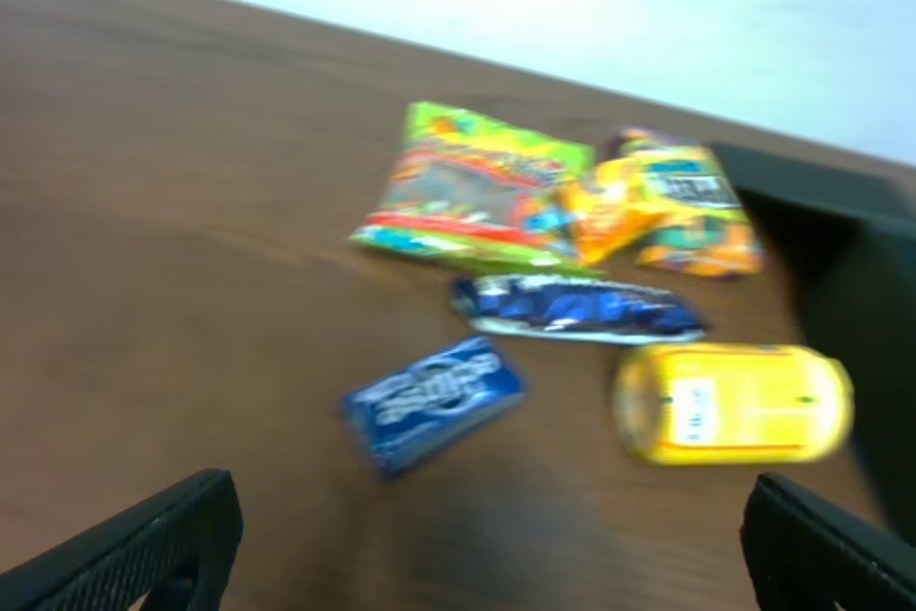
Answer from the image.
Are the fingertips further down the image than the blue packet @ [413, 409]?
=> yes
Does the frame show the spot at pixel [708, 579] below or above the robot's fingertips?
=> below
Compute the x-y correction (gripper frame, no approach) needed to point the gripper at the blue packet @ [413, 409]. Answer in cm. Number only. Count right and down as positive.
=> -3.2, 7.4
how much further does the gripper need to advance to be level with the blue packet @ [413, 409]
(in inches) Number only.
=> 4.9
